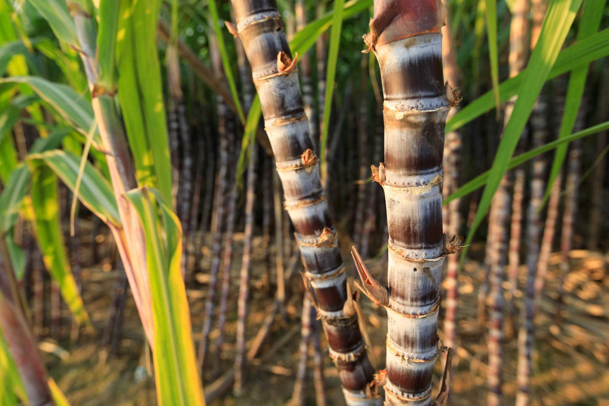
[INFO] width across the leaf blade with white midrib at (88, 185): 44 mm
